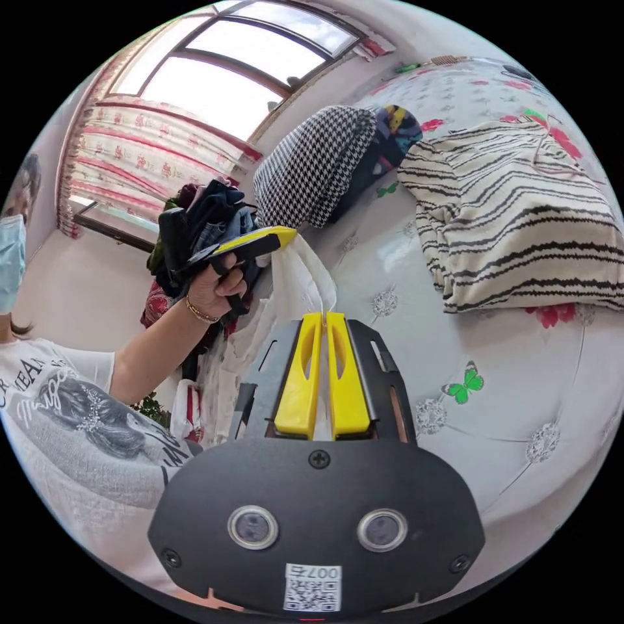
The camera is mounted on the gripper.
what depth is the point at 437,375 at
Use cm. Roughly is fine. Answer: Approx. 16 cm
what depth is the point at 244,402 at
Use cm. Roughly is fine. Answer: Approx. 7 cm
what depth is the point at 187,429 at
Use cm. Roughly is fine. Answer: Approx. 67 cm
